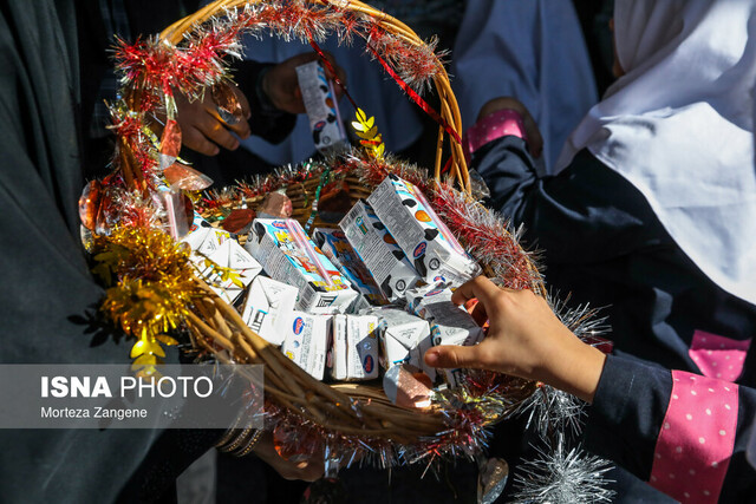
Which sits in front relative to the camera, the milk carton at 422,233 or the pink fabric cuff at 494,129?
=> milk carton
